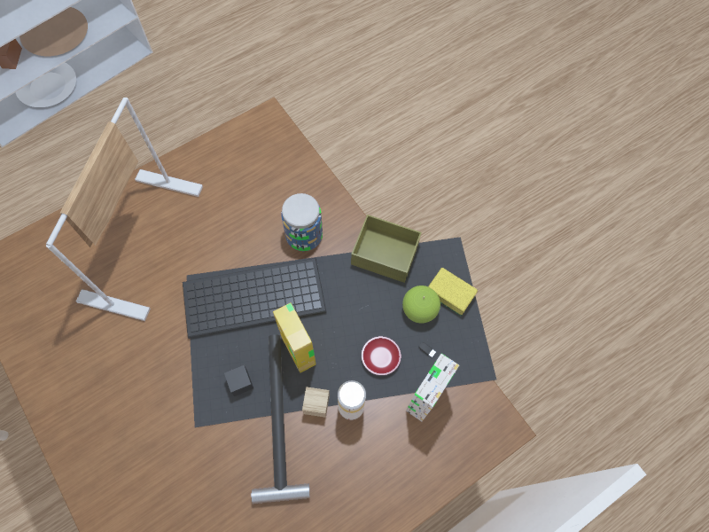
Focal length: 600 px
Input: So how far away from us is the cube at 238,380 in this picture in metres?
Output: 1.21
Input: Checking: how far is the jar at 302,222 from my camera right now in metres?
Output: 1.26
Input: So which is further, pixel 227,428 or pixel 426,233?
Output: pixel 426,233
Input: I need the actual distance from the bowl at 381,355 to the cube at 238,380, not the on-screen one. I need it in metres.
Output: 0.30
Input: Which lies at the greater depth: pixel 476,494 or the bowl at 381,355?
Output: pixel 476,494
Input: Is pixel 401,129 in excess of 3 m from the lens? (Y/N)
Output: N
